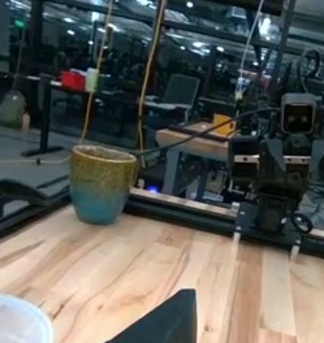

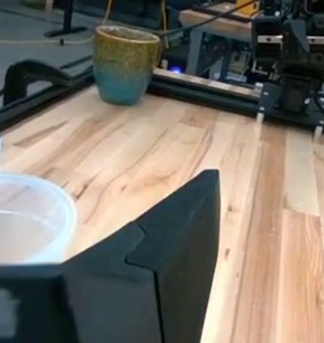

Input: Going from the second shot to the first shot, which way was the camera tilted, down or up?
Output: up
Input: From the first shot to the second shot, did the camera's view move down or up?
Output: down
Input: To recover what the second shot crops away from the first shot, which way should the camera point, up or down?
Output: up
